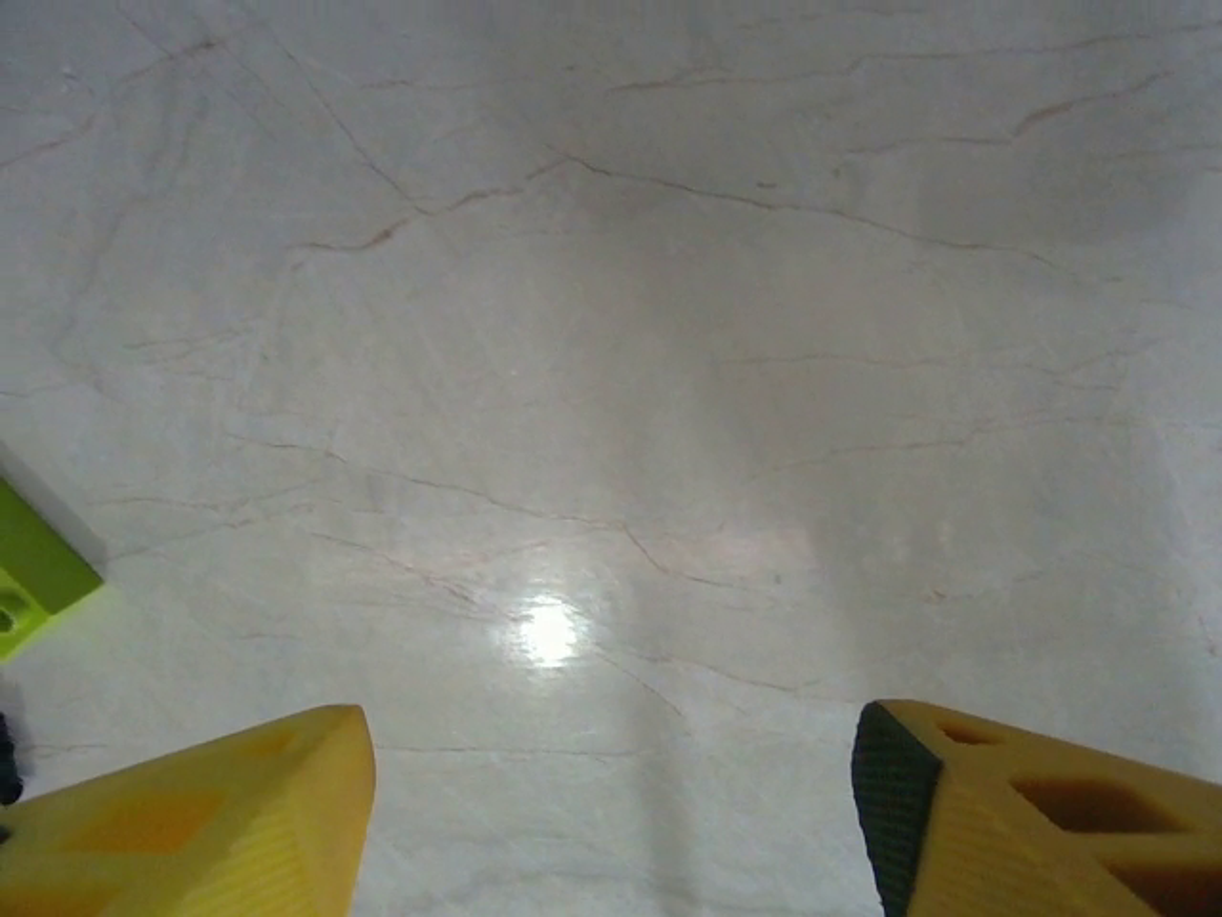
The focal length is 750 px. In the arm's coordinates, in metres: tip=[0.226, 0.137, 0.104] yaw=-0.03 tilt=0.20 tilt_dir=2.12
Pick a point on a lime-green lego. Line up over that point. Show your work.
Lime-green lego: at (44, 574)
Where the gripper would land: (655, 495)
Offset right in the picture ≈ -0.162 m
Offset up in the picture ≈ -0.023 m
Picture right, in the arm's axes = (cos(yaw), sin(yaw)) = (cos(-0.03), sin(-0.03)) = (1.000, -0.030)
Picture up, in the arm's axes = (-sin(yaw), cos(yaw)) = (0.030, 1.000)
Move = offset right × picture right + offset up × picture up = -0.162 × (1.000, -0.030) + (-0.023) × (0.030, 1.000) = (-0.163, -0.018) m
Goal = tip + move = (0.226, 0.137) + (-0.163, -0.018) = (0.063, 0.119) m
Distance to move = √((-0.163)² + (-0.018)²) = 0.164 m
Lined up already (within 0.02 m)? 0.164 ≥ 0.02, so no
